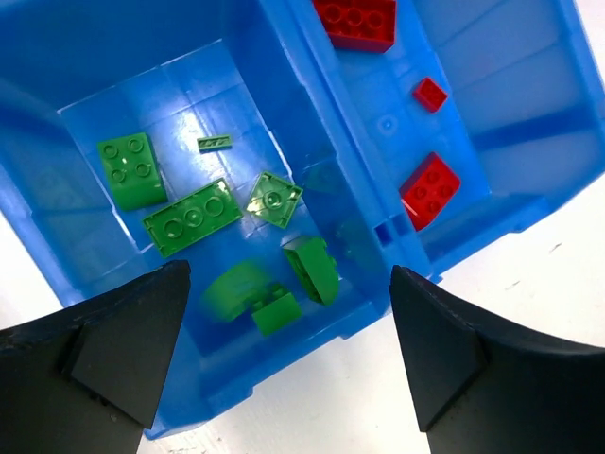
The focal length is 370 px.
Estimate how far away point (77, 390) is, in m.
0.08
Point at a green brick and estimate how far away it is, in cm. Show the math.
Location: (127, 156)
Edge pixels: (121, 137), (142, 206)
Span in pixels = √((142 - 121)² + (206 - 137)²) = 72 px
Actual span ≈ 4.7 cm
Distance = focal length × actual span / span in pixels = 370 × 4.7 / 72 = 24.2 cm
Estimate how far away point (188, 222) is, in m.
0.26
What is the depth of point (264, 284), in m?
0.28
